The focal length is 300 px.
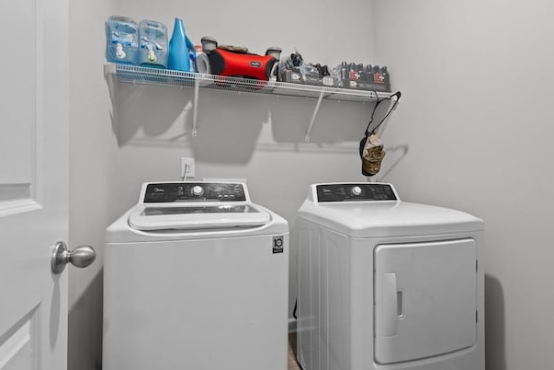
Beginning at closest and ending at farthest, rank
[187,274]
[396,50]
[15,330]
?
[15,330] < [187,274] < [396,50]

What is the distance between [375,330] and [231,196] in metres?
1.00

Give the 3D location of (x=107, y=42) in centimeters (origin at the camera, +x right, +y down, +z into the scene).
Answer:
(-85, -72, 153)

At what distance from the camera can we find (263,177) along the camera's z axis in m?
2.09

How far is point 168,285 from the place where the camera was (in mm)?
1107

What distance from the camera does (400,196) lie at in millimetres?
2057

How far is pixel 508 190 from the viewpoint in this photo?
135 cm

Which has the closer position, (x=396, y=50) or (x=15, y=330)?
(x=15, y=330)

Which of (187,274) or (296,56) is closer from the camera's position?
(187,274)

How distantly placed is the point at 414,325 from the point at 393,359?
159 millimetres

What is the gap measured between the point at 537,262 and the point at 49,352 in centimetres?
167

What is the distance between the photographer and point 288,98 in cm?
213

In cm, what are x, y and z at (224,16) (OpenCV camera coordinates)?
(-35, -113, 202)

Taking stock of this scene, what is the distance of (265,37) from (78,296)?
1.87m

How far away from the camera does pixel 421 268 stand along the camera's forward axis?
1201 mm

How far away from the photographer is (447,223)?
1246 mm

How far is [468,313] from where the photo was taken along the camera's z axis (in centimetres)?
127

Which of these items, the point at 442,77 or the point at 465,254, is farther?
the point at 442,77

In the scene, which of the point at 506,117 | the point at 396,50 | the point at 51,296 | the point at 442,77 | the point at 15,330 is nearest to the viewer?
the point at 15,330

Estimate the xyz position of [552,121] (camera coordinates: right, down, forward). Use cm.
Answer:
(111, -25, 119)

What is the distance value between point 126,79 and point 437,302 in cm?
198

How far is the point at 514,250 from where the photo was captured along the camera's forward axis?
1.33m

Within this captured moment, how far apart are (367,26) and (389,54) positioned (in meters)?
0.35
